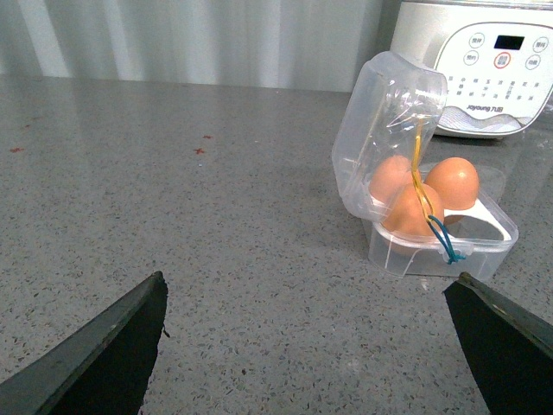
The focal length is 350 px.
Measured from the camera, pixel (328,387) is 7.0 inches away.
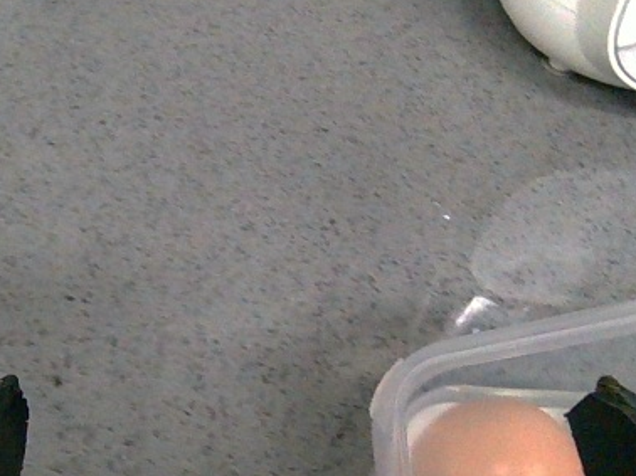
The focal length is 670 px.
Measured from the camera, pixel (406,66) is 14.5 inches away.
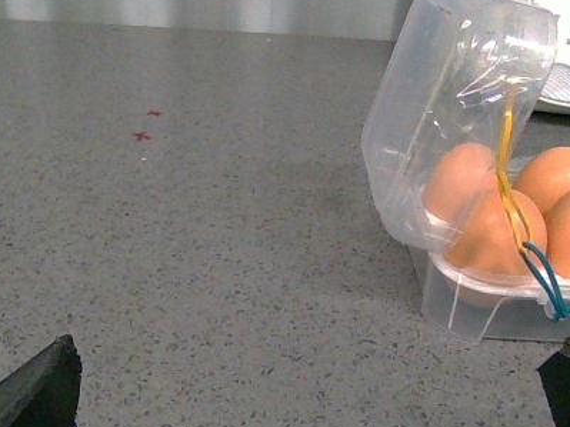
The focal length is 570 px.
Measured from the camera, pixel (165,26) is 29.1 inches away.
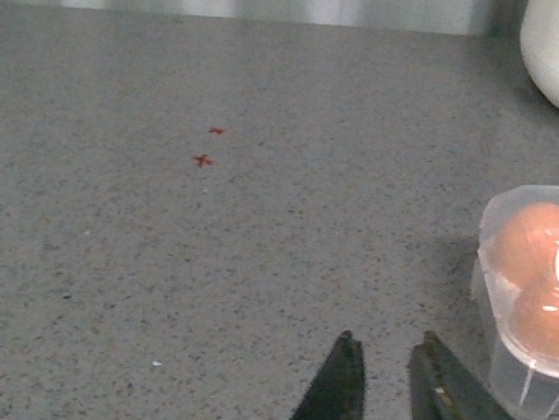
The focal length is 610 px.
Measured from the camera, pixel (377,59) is 25.2 inches away.
